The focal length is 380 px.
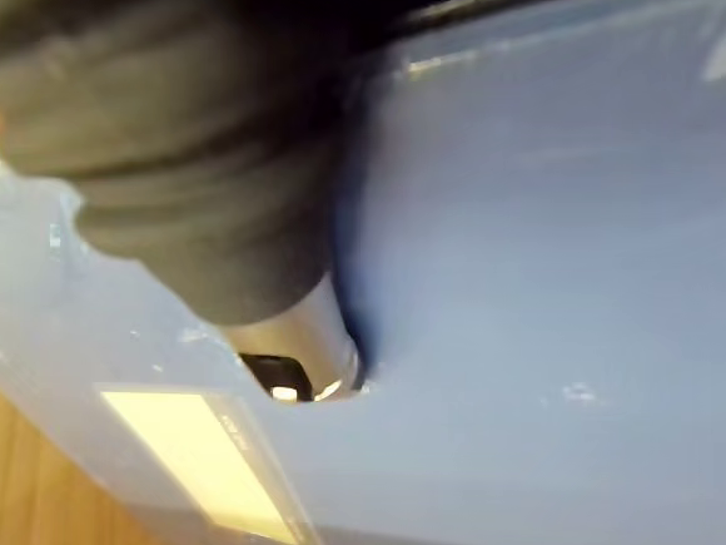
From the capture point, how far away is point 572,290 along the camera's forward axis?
7.8 cm

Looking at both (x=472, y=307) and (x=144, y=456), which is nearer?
(x=472, y=307)

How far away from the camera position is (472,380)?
0.105 meters

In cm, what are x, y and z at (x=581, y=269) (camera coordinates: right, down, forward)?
(4.2, 0.0, 7.5)

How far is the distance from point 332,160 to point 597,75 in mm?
46

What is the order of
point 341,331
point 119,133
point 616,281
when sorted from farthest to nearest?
1. point 341,331
2. point 616,281
3. point 119,133

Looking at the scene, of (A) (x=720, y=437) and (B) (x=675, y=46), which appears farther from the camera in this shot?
(A) (x=720, y=437)

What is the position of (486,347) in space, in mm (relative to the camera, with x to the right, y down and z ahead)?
(30, 18, 94)

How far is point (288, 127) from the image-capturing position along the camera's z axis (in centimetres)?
6.2

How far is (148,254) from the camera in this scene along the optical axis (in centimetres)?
6.8

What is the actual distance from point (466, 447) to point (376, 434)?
0.030 m

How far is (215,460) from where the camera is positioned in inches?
6.74

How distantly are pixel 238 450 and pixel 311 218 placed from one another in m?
0.126

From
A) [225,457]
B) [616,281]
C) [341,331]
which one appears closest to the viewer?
[616,281]

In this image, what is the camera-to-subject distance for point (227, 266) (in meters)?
0.072

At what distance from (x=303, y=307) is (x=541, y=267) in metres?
0.051

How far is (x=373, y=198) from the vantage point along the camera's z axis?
0.081 metres

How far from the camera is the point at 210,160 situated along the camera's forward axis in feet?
0.191

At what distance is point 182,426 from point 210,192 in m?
0.143

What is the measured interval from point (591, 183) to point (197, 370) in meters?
0.132

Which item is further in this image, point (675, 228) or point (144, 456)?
point (144, 456)

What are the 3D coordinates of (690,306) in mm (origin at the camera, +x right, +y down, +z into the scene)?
(61, 6, 72)

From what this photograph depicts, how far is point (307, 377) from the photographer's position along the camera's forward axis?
95mm
